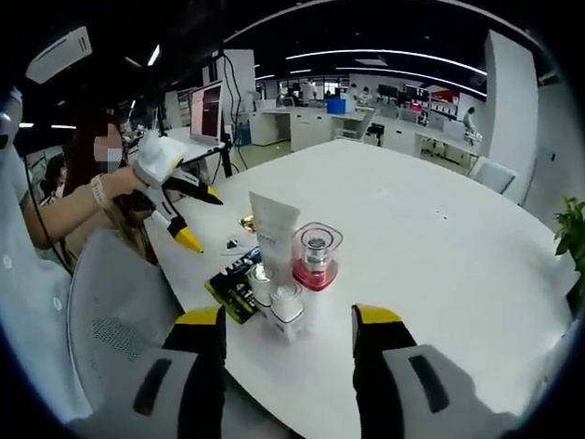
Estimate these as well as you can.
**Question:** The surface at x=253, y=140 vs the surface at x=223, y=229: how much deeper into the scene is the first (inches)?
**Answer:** 122.8 inches

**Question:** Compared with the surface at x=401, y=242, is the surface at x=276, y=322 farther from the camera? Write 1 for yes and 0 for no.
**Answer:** 0

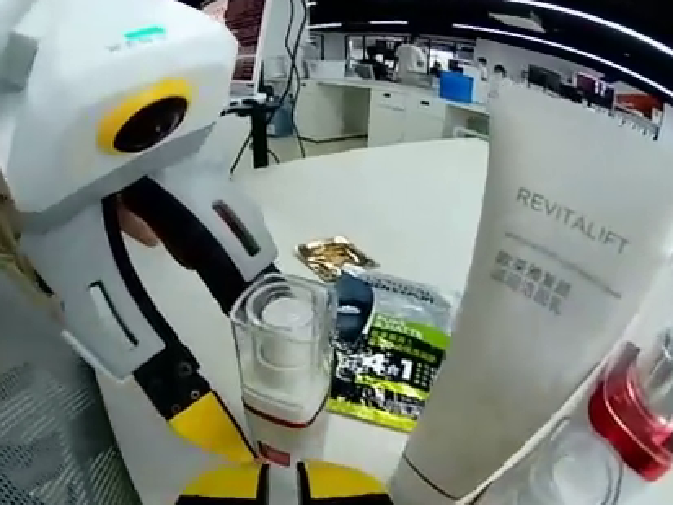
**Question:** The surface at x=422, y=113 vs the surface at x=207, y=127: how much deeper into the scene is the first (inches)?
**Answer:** 94.0 inches

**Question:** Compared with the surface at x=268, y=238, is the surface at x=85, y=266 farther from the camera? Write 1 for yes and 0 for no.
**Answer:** 0

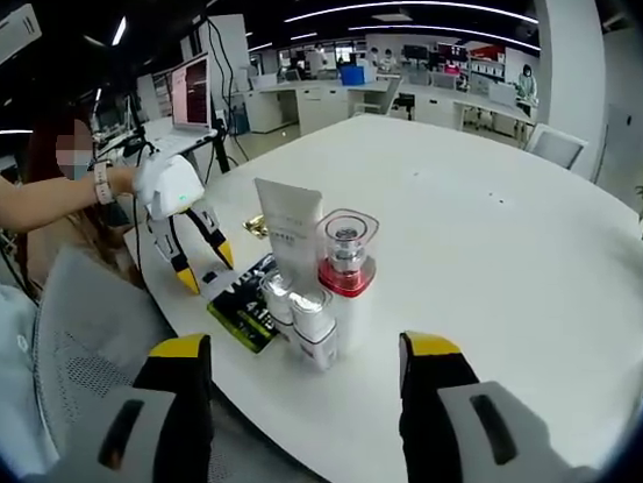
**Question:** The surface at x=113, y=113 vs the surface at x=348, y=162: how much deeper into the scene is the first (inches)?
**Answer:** 84.4 inches

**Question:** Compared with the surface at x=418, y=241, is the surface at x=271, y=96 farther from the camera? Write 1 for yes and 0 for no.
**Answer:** 1

